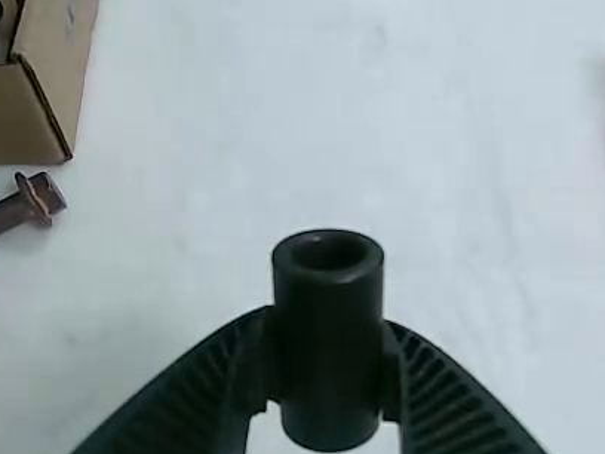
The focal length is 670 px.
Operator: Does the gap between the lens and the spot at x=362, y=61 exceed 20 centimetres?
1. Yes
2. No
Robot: 1.
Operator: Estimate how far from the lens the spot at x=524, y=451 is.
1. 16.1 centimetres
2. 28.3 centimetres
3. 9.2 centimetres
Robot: 3.
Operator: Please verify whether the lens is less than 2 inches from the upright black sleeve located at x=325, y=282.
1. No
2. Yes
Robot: 1.
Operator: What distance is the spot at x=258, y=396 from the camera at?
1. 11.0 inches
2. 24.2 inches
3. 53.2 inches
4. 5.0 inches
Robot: 4.
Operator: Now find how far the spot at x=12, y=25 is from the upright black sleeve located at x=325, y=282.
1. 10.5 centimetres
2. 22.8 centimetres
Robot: 2.
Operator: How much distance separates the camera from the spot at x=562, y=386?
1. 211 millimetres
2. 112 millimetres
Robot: 1.
